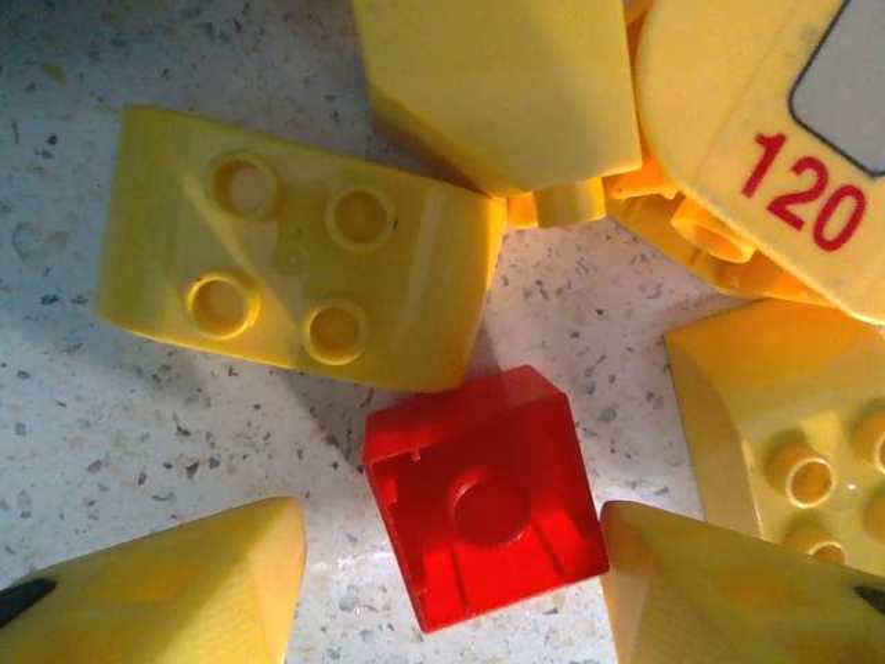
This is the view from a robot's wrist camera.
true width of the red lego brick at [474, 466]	0.031 meters
